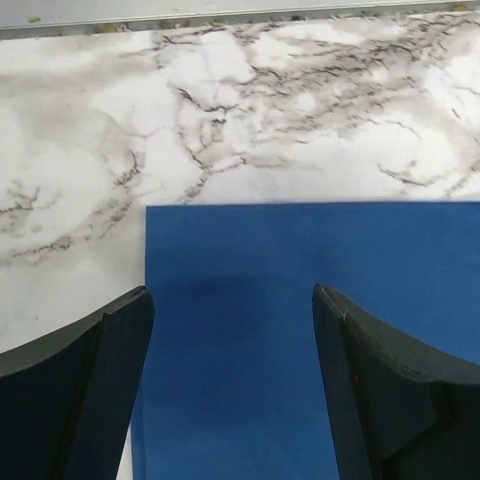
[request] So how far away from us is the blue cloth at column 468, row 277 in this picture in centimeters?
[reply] 19.8
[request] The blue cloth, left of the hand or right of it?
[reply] right
